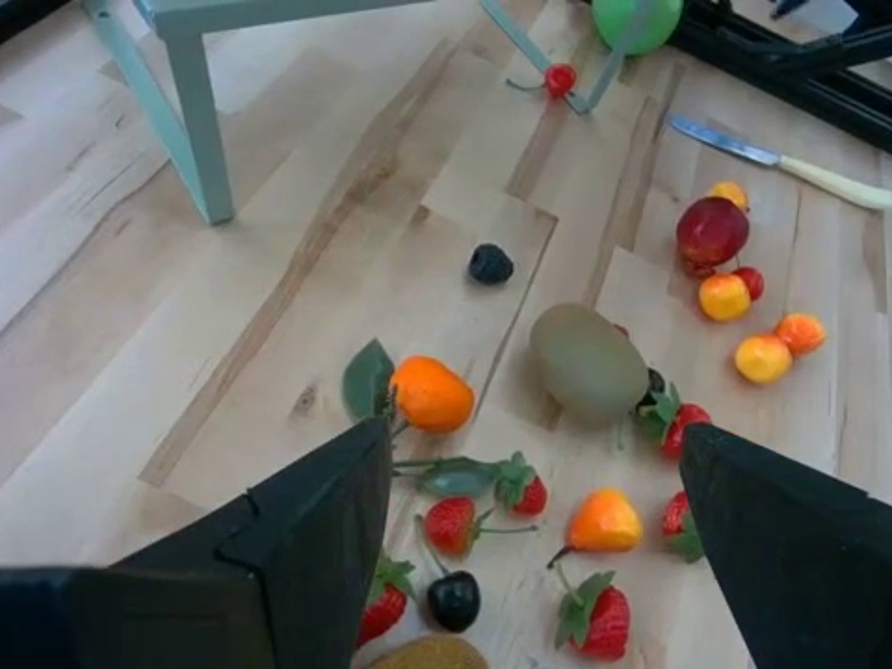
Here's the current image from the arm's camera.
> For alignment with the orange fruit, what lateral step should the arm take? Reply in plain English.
For the orange fruit: 1.5 inches left.
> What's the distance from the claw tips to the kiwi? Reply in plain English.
roughly 8.4 inches
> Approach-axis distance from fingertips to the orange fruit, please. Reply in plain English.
Roughly 6.4 inches.
